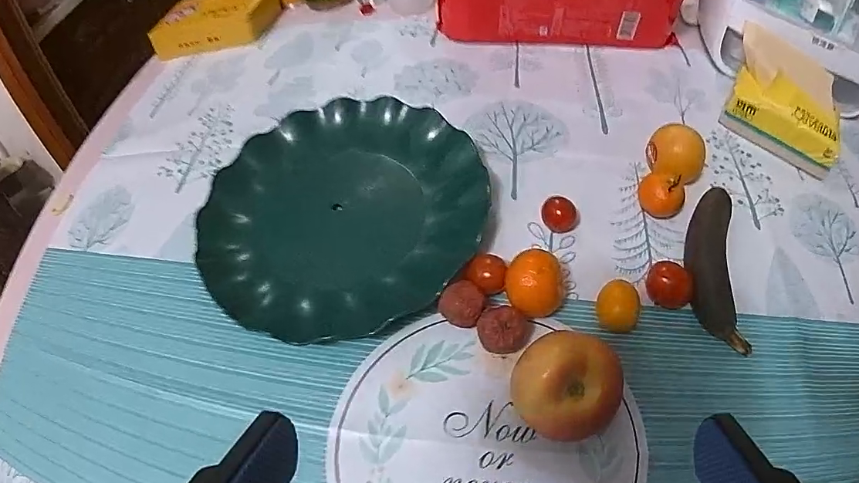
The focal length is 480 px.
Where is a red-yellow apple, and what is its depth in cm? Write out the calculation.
Location: (567, 381)
Endpoints: (510, 386), (623, 386)
Size in the image = 623 − 510 = 113 px
Physical size ≈ 6.5 cm
Depth = focal length × physical size ÷ size in the image = 480 × 6.5 ÷ 113 = 27.6 cm
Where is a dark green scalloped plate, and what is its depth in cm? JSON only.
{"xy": [344, 217], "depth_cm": 36.5}
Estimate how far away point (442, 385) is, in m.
0.307
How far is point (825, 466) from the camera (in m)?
0.275
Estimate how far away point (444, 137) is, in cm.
39.0
